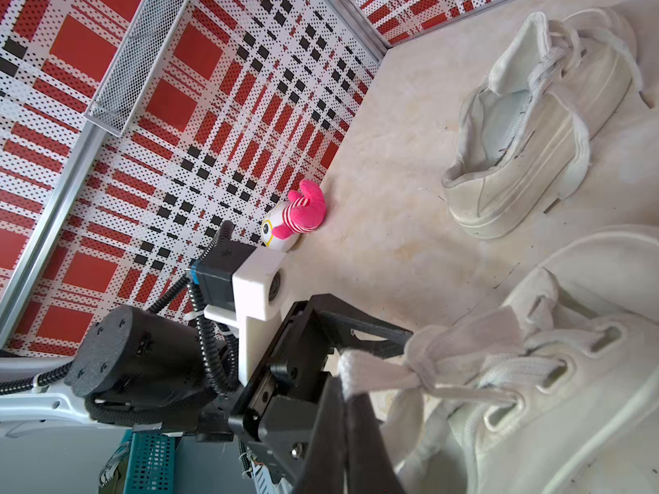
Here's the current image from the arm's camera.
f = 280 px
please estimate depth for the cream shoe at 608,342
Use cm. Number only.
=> 14.6
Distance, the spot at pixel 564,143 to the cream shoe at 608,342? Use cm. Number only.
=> 19.5
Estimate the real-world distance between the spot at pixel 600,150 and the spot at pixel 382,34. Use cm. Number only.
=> 62.2
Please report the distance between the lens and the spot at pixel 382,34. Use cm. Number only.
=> 69.7
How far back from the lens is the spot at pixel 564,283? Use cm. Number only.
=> 17.7
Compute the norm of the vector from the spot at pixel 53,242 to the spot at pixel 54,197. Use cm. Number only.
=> 8.0
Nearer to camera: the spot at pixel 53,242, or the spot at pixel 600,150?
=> spot at pixel 600,150
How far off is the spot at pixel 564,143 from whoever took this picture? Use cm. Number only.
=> 25.6
